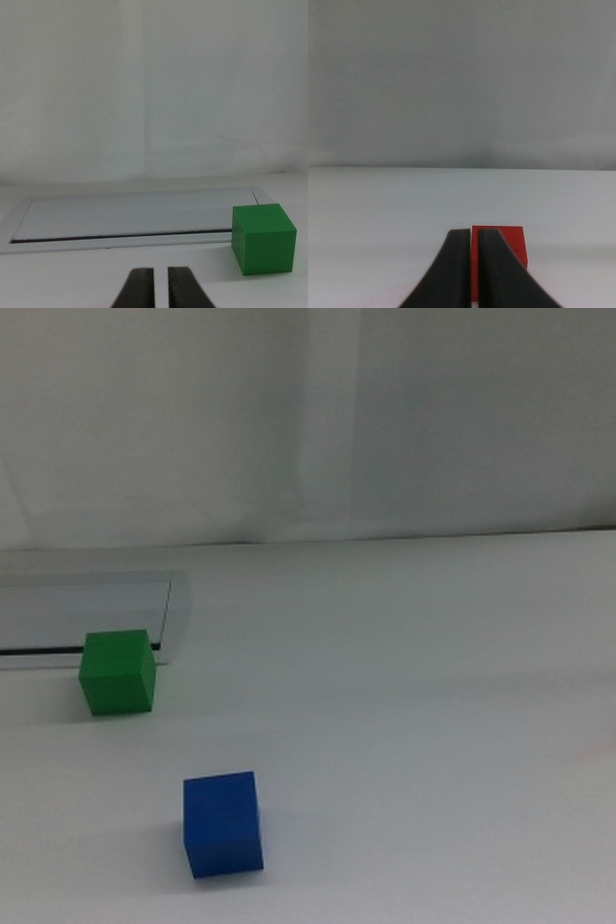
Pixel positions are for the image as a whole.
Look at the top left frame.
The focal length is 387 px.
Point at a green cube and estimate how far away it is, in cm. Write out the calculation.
Location: (263, 239)
Opposite edges: (261, 205), (266, 273)
Size in pixels = sqrt((266 - 261)^2 + (273 - 205)^2) = 68 px
Actual size ≈ 6.5 cm
Depth = focal length * actual size / size in pixels = 387 * 6.5 / 68 = 37.0 cm
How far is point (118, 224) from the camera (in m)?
0.457
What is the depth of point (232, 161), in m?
0.578
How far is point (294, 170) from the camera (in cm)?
59.4
